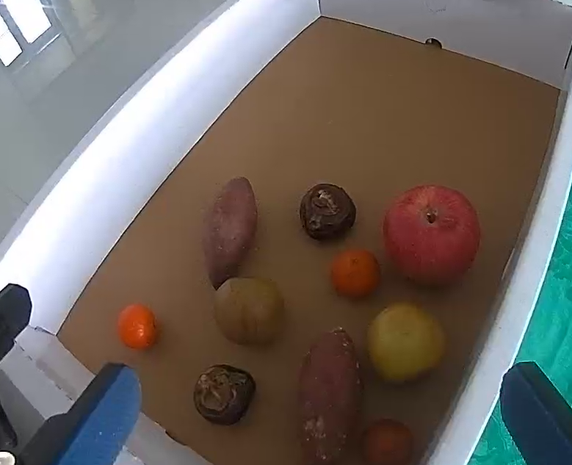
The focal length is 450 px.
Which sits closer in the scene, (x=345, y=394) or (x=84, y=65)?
(x=345, y=394)

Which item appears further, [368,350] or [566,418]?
[368,350]

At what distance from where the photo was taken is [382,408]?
0.900ft

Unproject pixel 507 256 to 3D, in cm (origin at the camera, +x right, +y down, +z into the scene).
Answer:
(16.5, 1.8, 31.1)

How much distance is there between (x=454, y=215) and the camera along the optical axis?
276 mm

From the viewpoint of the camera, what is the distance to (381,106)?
1.335 feet

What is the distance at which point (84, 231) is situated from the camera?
0.340 m

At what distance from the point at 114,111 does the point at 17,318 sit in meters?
0.215

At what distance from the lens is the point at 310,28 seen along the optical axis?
0.486 m

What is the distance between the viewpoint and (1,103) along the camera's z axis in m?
1.550

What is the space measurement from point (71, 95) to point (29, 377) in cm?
149.9

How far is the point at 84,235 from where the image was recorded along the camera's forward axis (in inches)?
13.39

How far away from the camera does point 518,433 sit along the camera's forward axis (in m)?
0.091

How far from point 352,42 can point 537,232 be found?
0.327 m

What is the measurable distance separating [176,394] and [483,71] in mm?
410

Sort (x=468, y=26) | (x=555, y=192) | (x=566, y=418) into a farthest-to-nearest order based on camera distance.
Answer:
(x=468, y=26)
(x=555, y=192)
(x=566, y=418)

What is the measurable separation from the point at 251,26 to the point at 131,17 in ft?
5.085

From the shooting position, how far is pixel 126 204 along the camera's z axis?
14.68 inches

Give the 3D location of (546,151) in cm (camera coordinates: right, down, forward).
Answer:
(23.1, -7.4, 35.2)

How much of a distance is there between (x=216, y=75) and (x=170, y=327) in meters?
0.229

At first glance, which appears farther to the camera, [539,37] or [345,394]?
[539,37]

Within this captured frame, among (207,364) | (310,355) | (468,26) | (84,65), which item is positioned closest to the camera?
(310,355)

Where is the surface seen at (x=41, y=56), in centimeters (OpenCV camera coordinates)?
(-108.2, -76.9, 167.0)
